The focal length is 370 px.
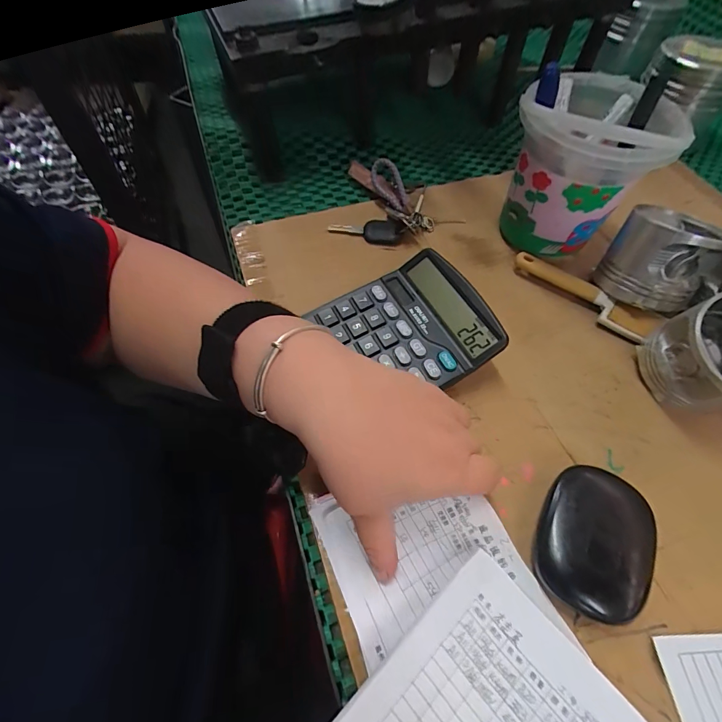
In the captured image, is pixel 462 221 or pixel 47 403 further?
pixel 462 221

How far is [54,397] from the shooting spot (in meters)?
0.251

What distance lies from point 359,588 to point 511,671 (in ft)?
0.303

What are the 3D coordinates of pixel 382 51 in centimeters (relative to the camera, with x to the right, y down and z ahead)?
(2.2, -31.5, 37.9)

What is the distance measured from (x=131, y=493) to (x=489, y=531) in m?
0.272

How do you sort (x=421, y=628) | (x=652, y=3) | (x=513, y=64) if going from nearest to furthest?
(x=421, y=628)
(x=513, y=64)
(x=652, y=3)

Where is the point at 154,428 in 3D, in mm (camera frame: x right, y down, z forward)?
(-158, 52, 286)

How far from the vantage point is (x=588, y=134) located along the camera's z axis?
28.1cm

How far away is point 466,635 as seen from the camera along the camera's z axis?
0.208 metres

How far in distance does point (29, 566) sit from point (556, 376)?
435mm

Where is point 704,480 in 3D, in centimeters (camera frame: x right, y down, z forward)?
(25.5, 8.8, 27.7)

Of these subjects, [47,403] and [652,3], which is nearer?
[47,403]

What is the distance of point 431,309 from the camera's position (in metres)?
0.314

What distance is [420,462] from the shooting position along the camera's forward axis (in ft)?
0.656

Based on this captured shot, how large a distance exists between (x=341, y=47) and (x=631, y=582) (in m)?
0.480

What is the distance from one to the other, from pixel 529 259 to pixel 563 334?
8.3cm

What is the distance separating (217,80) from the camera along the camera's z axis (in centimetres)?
55.8

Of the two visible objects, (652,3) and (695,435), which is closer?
(695,435)

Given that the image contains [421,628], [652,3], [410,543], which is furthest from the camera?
[652,3]

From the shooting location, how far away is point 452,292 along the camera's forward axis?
312mm

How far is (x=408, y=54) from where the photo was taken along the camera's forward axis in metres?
0.407

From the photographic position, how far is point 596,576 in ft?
0.713

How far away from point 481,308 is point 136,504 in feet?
1.043
